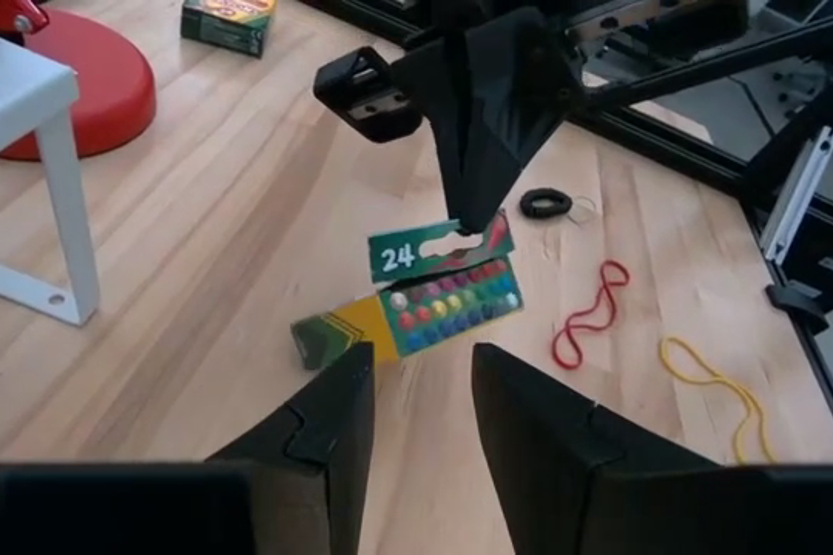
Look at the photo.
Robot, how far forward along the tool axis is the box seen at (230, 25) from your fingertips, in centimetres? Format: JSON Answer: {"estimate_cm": 39.7}
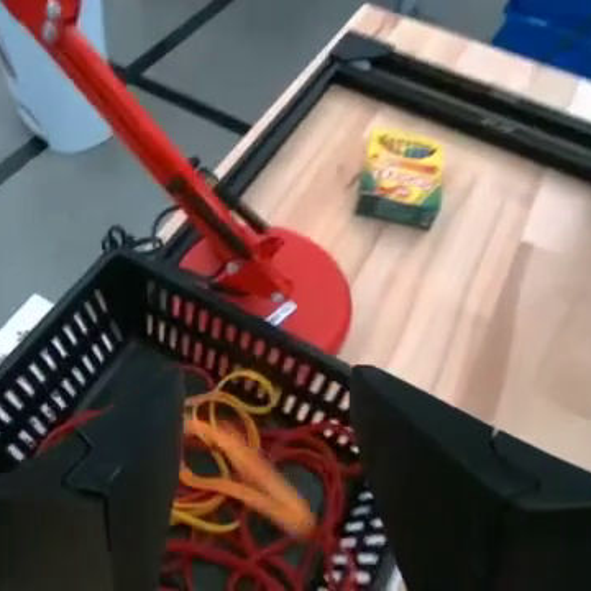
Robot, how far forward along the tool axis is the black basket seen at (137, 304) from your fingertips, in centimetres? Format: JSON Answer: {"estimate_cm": 13.5}
